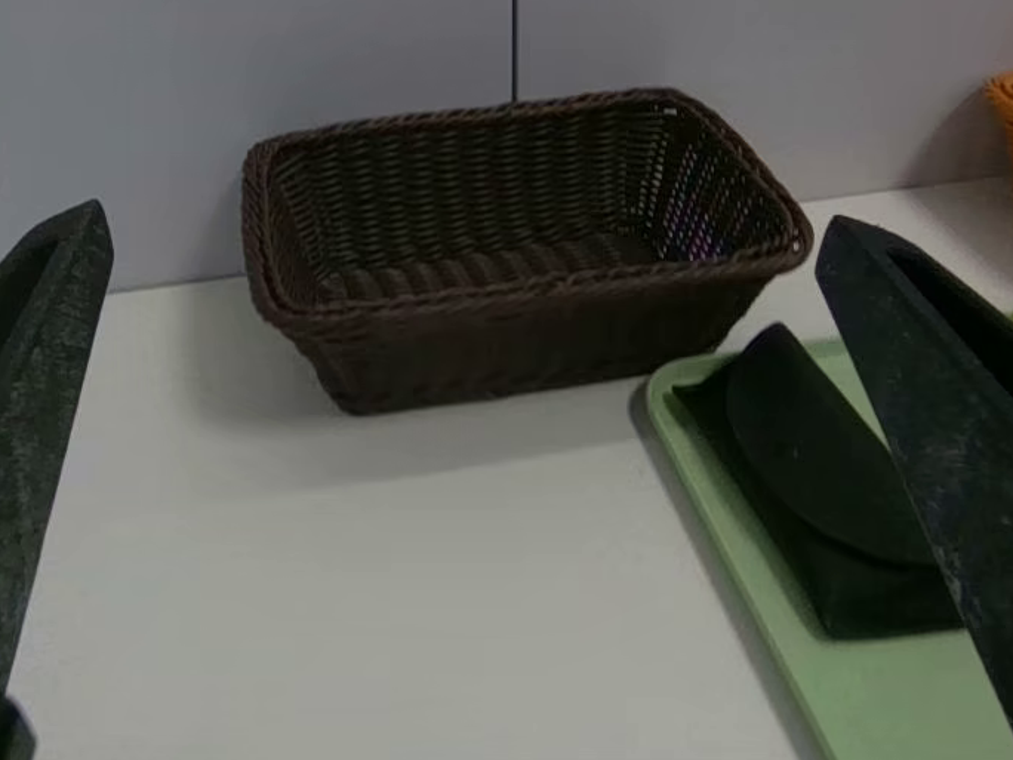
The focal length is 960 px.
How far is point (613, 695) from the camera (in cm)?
40.2
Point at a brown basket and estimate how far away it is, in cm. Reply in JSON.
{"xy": [538, 243], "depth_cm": 66.1}
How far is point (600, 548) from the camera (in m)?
0.462
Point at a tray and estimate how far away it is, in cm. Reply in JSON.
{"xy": [899, 702], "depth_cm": 38.6}
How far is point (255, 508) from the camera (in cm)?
50.1
